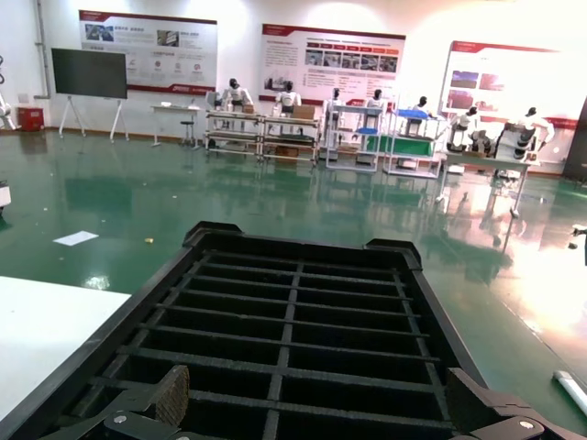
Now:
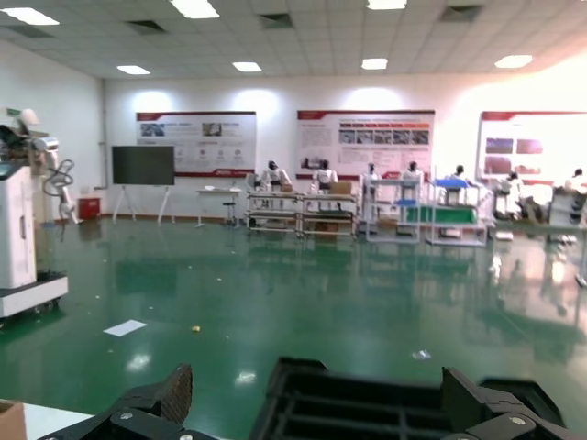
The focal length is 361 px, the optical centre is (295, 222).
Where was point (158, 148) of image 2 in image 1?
[107, 54]
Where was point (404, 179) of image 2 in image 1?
[367, 107]
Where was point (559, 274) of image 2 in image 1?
[499, 207]
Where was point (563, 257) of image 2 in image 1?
[505, 192]
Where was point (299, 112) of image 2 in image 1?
[264, 26]
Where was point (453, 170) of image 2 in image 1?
[417, 101]
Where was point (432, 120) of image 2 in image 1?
[402, 46]
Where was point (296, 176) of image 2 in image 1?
[259, 97]
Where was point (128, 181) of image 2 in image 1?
[74, 92]
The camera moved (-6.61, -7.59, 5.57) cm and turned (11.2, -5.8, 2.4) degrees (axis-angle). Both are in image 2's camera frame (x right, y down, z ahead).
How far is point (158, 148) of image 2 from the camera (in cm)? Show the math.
Same point in image 1: (107, 54)
Lens distortion: small
Corrected for the turn = (107, 54) rotated by (-11.2, 5.8, -2.4) degrees = (157, 145)
Shift in y = 145 − 148 = -3 px, too small to triangulate
Estimated depth ≈ 703.4 cm
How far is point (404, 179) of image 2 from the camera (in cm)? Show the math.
Same point in image 1: (367, 107)
Lens distortion: small
Corrected for the turn = (367, 107) rotated by (-11.2, 5.8, -2.4) degrees = (399, 176)
Shift in x = 399 − 404 = -5 px, too small to triangulate
Estimated depth ≈ 630.3 cm
